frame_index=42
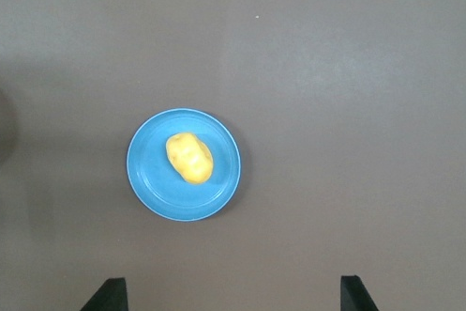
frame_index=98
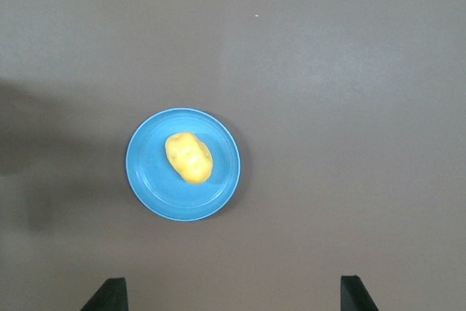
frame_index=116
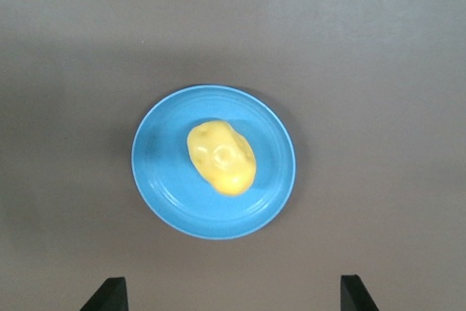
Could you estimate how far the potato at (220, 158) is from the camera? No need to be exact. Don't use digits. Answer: Forty centimetres
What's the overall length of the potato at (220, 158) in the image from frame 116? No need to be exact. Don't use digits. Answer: Nine centimetres
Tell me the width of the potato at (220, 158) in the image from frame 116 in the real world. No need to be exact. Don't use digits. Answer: Six centimetres
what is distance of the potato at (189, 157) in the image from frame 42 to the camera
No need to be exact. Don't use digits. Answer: Sixty centimetres
